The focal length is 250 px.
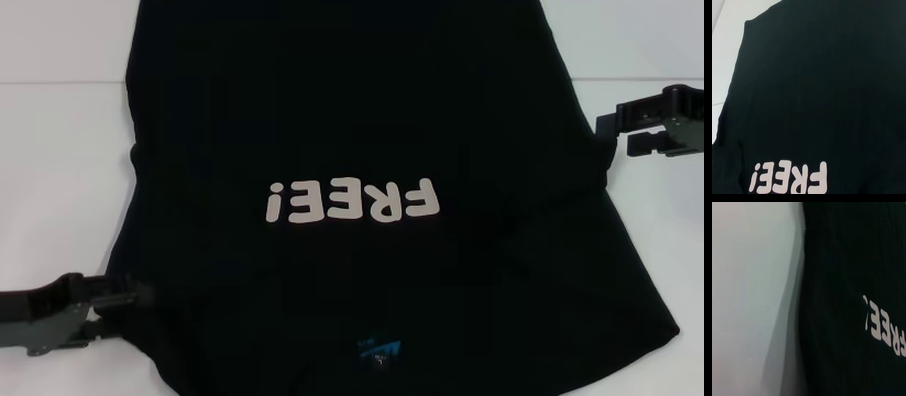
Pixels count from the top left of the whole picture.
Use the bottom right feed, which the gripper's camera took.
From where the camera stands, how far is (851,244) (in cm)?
35.5

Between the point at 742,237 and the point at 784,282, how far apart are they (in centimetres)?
5.2

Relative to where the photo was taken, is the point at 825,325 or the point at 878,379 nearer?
the point at 825,325

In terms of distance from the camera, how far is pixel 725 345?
152 millimetres

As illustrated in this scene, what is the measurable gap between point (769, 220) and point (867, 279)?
205 mm

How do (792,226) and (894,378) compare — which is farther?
(894,378)

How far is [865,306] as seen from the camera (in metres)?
0.341

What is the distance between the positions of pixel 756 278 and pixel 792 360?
2.85 inches

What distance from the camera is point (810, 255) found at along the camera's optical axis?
0.822ft

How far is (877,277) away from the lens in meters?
0.413

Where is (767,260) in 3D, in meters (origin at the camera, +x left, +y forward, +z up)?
(0.034, 0.204, 0.033)

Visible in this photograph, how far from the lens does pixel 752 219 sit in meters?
0.199

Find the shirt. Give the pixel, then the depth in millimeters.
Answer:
[850,262], 339 millimeters

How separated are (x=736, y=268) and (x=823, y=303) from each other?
0.102 metres

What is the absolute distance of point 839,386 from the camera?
0.784 feet

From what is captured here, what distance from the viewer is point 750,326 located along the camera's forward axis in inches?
6.78

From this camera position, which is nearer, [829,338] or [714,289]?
[714,289]

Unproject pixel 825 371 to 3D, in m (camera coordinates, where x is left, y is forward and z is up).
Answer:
(-0.014, 0.219, -0.064)
